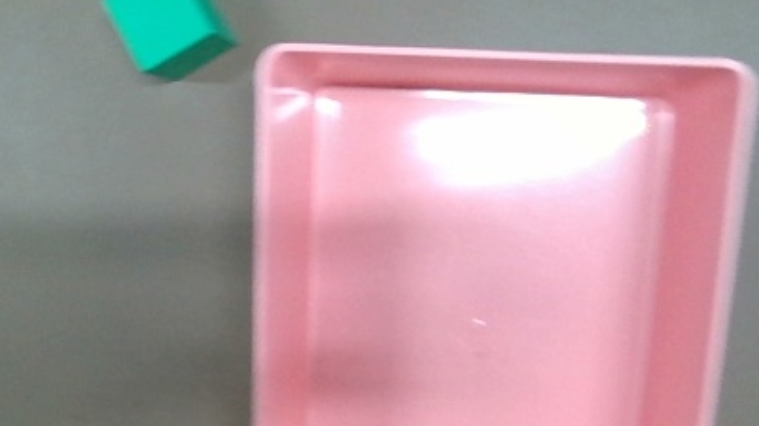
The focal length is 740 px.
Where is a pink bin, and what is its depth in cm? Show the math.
Position in the image: (722, 303)
Edges: (253, 340), (723, 357)
Apparent size = sqrt((723 - 253)**2 + (357 - 340)**2) = 470 px
Actual size ~ 24.8 cm
Depth = focal length * actual size / apparent size = 740 * 24.8 / 470 = 39.0 cm
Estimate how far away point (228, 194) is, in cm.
48.4
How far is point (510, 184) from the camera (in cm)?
46.3
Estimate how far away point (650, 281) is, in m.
0.462
